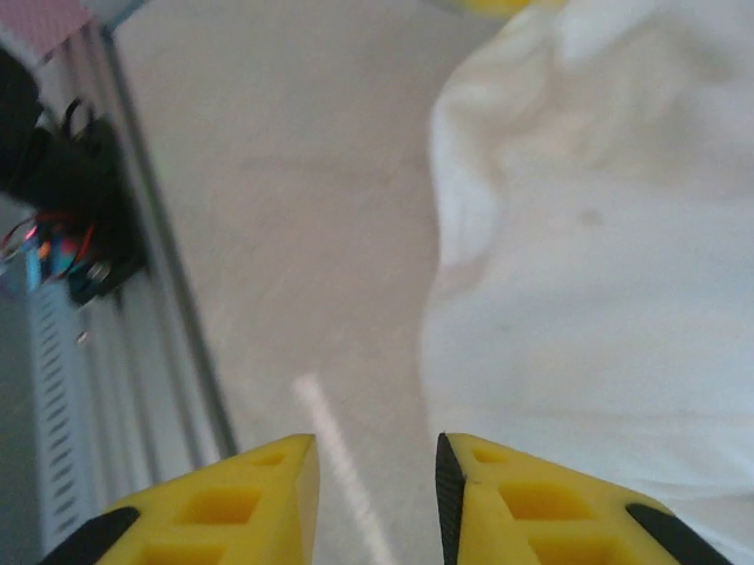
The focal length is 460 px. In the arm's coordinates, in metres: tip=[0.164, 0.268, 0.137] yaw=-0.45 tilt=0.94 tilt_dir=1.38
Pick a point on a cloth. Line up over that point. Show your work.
Cloth: pixel (590, 320)
Where the gripper would land: (479, 479)
Gap right in the image ≈ 0.058 m
Gap up in the image ≈ 0.065 m
Image right, in the arm's axes = (cos(yaw), sin(yaw)) = (cos(-0.45), sin(-0.45)) = (0.900, -0.435)
Image up, in the arm's axes = (-sin(yaw), cos(yaw)) = (0.435, 0.900)
Move = gap right × image right + gap up × image up = 0.058 × (0.900, -0.435) + 0.065 × (0.435, 0.900) = (0.080, 0.033) m
Goal = tip + move = (0.164, 0.268) + (0.080, 0.033) = (0.244, 0.301) m
Distance to move = √(0.080² + 0.033²) = 0.087 m
Lined up already (within 0.02 m)? 0.087 ≥ 0.02, so no
